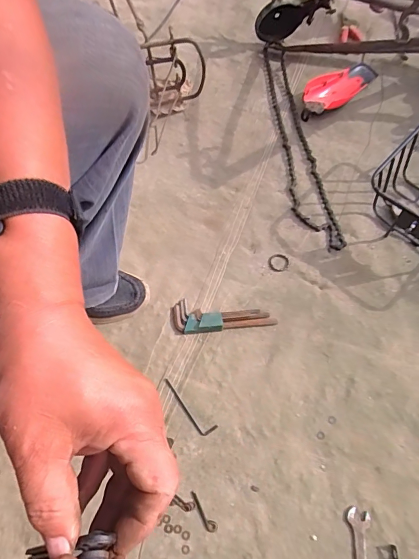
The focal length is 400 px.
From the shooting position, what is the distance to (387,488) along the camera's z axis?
23.73 inches

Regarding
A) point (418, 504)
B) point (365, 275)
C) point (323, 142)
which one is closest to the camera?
point (418, 504)

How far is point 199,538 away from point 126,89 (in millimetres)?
589

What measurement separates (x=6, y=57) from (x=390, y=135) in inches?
32.02

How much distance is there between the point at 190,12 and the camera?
1045mm

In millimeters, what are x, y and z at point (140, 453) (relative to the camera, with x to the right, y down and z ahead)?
(-35, 88, 196)

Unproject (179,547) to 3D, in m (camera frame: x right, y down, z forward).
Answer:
(-0.045, 0.396, 0.565)

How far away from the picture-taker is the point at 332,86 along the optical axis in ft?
2.930

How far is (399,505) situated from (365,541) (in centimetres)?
7.6

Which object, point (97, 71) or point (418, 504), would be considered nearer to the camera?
point (97, 71)

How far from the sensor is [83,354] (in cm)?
20.5

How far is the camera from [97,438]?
19.4cm

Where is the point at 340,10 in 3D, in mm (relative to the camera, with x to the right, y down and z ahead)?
(286, -589, 922)

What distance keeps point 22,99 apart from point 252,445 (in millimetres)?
567

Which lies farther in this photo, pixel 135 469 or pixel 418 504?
pixel 418 504

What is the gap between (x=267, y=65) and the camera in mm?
960

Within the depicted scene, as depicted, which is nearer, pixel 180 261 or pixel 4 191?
pixel 4 191

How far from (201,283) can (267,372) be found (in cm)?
19.9

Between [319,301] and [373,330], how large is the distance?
0.103 meters

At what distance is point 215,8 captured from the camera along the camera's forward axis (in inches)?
42.05

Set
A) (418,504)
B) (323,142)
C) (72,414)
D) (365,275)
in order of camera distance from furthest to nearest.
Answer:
(323,142)
(365,275)
(418,504)
(72,414)

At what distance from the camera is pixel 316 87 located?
0.881 m

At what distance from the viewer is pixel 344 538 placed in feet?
1.871
